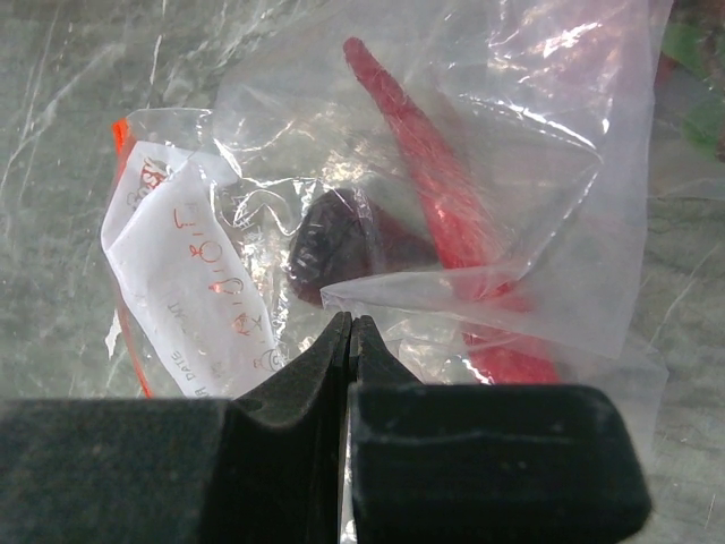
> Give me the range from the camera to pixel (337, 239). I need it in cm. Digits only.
19.8
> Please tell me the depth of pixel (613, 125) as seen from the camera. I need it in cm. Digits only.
16.6
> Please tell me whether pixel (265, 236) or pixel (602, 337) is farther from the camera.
pixel (265, 236)
